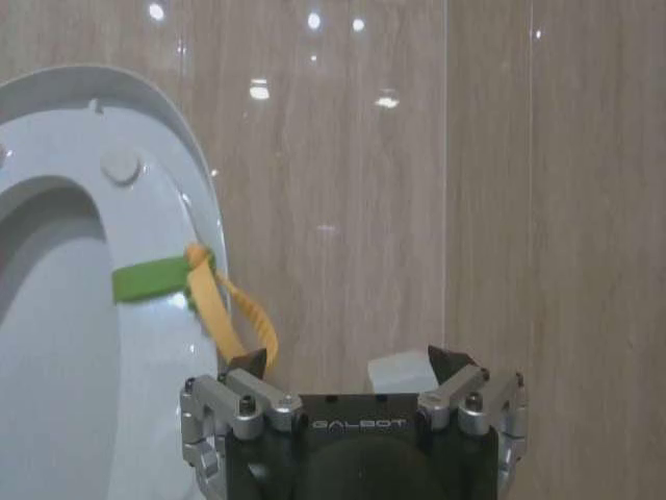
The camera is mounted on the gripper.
Q1. Distance of pixel x=65, y=182 from the lens? Roughly is fine.
A1. 31 cm

Q2. Please report the distance between the lens and pixel x=119, y=126. Roughly is fine.
A2. 33 cm

Q3. Judge whether pixel x=582, y=175 lies more than 70 cm away from the camera.
A3. no

Q4. Tell me if pixel x=90, y=353 is farther away than pixel x=260, y=458.
A4. yes

